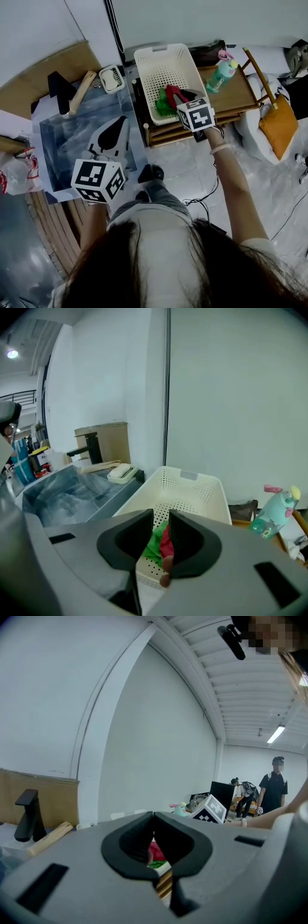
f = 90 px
How far away does the basket located at (189, 482) sit from the point where this was shot in mm? Leave out the unit.
367
For this image, determine the depth of the spot at (160, 500). (in mm) Leave out the unit.
393
What depth would a depth sensor at the camera report for the spot at (163, 495) in mm? Leave out the unit.
415
Need depth of the spot at (166, 450) from the camera. (in mm) Leave out the unit.
574
Distance, the basket located at (189, 482) to the spot at (113, 509) in mm? Leave out the unit.
307
What distance is the spot at (206, 445) from the camera at in mm? Leave out the unit.
462
Need depth of the spot at (186, 391) from the camera. (in mm) Leave out the unit.
399
